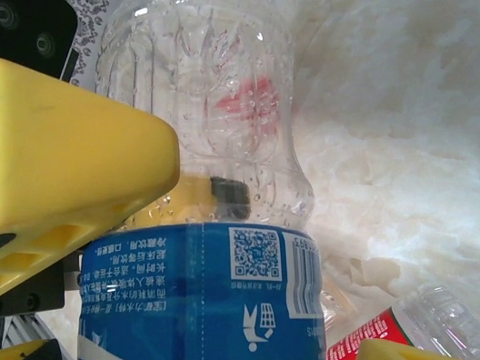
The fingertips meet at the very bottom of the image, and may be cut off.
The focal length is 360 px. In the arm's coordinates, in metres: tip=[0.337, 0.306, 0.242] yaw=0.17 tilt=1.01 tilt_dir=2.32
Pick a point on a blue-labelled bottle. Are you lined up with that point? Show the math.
Blue-labelled bottle: at (197, 345)
Spot straight below the gripper: (208, 357)
Offset right in the image ≈ 0.014 m (as if seen from straight overhead; perspective puts the point's pixel left of the landing spot)
Offset up in the image ≈ 0.003 m
Image right, in the arm's axes = (cos(yaw), sin(yaw)) = (cos(0.17), sin(0.17)) = (0.986, 0.169)
Image up, in the arm's axes = (-sin(yaw), cos(yaw)) = (-0.169, 0.986)
Move = offset right × image right + offset up × image up = 0.014 × (0.986, 0.169) + 0.003 × (-0.169, 0.986) = (0.013, 0.005) m
New position = tip + move = (0.337, 0.306) + (0.013, 0.005) = (0.350, 0.311) m
Distance to move = √(0.013² + 0.005²) = 0.014 m
Lined up (within 0.02 m)? 0.014 < 0.02, so yes
